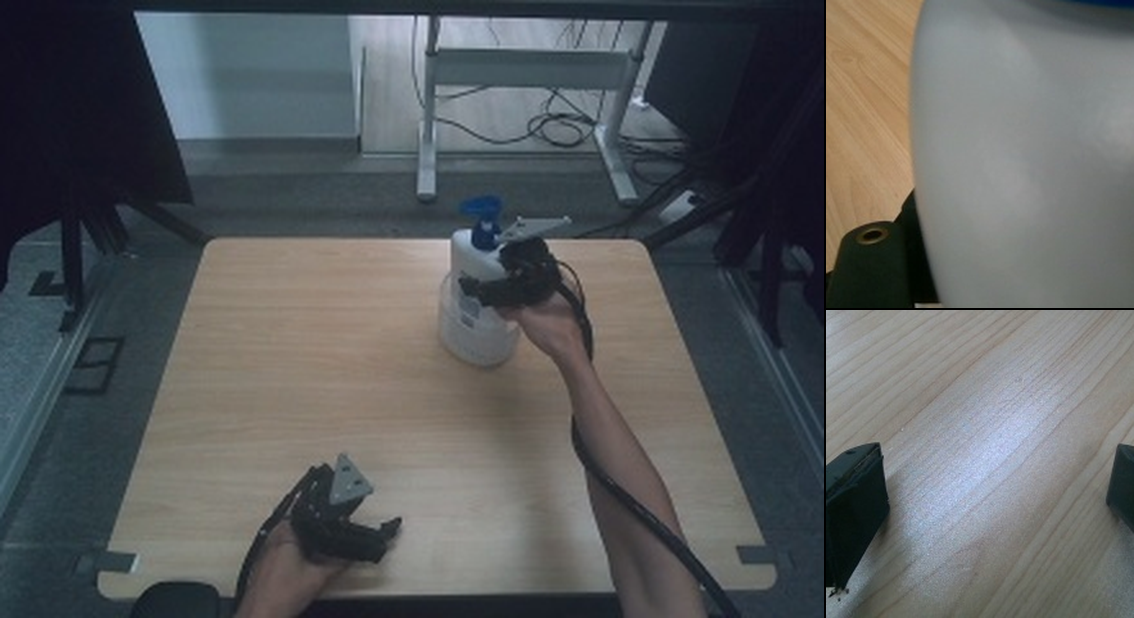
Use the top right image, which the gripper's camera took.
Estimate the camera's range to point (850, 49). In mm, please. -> 372 mm
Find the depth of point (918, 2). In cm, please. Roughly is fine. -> 42 cm
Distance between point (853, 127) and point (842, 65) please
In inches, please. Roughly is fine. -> 3 in
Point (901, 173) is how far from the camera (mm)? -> 276 mm
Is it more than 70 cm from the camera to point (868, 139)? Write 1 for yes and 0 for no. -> 0
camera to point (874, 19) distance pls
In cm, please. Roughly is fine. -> 40 cm
